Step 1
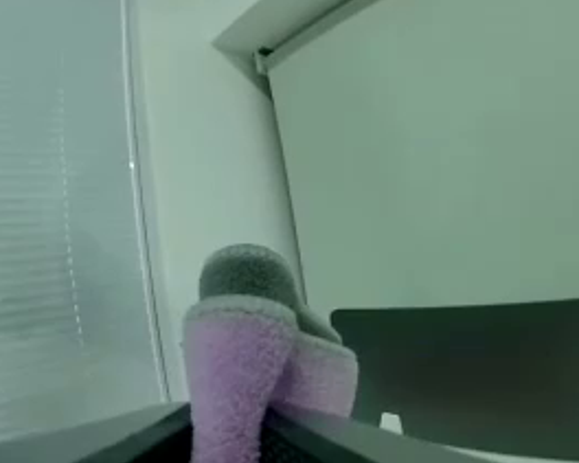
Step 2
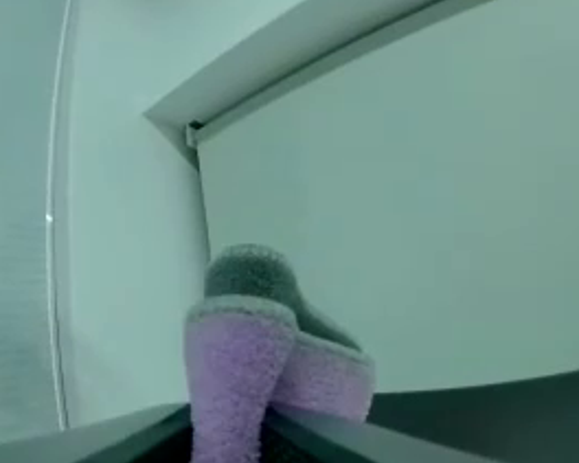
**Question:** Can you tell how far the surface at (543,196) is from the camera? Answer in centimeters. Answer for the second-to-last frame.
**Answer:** approx. 54.5 centimetres

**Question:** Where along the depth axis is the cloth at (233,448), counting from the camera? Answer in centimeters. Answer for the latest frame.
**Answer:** approx. 8.8 centimetres

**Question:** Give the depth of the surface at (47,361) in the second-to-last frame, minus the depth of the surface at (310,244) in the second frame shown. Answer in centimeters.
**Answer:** -27.7 centimetres

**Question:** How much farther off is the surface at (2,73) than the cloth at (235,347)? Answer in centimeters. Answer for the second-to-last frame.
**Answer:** approx. 37.5 centimetres

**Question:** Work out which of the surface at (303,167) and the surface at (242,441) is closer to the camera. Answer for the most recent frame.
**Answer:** the surface at (242,441)

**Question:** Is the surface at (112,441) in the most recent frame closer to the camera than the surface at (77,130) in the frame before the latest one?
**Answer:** yes

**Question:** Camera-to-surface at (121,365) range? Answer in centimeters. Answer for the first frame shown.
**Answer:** approx. 56.6 centimetres

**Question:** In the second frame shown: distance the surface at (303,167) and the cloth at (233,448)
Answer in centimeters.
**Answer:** approx. 72.5 centimetres

